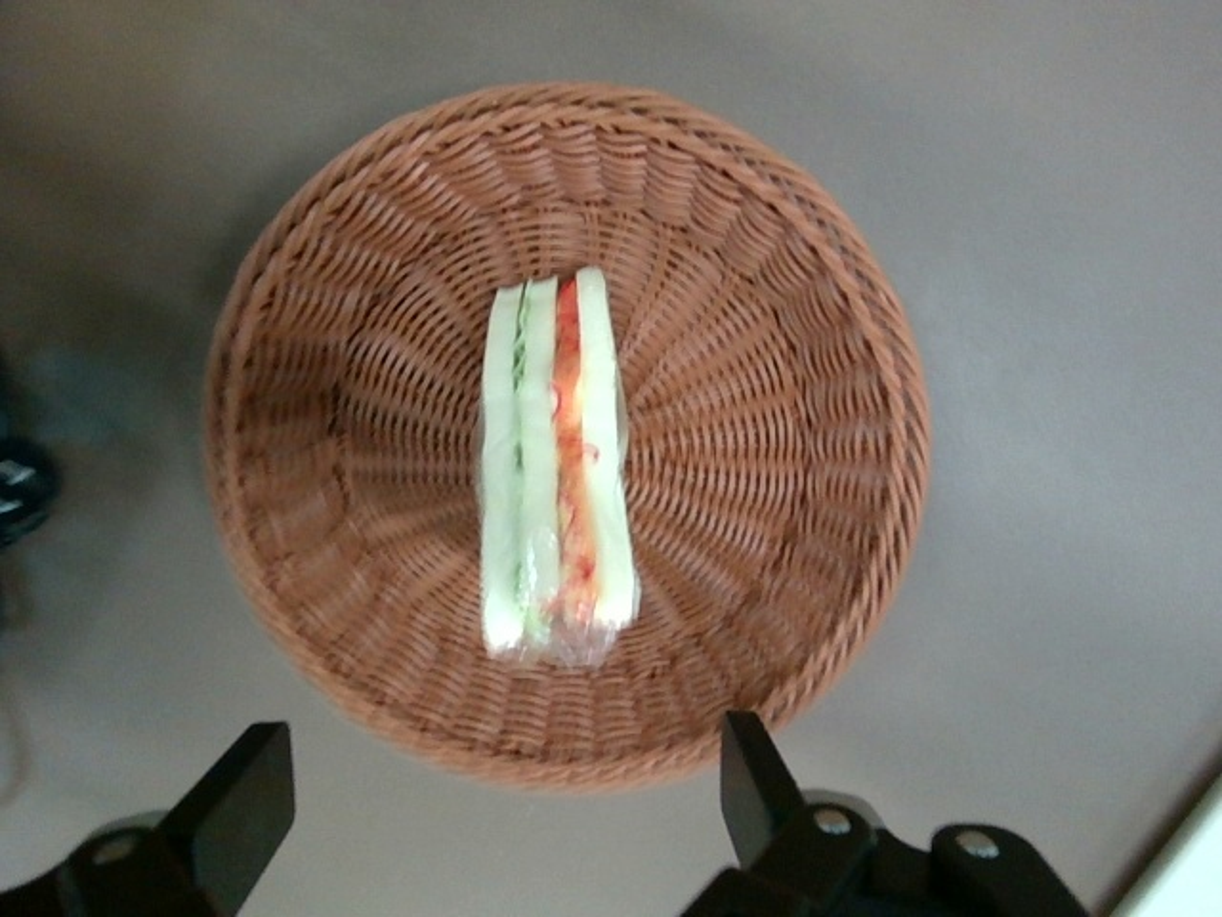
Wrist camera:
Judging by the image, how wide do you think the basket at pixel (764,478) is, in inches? 11.4 in
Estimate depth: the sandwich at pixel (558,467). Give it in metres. 0.255 m
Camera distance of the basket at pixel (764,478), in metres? 0.340 m
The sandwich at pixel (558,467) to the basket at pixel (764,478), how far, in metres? 0.122 m
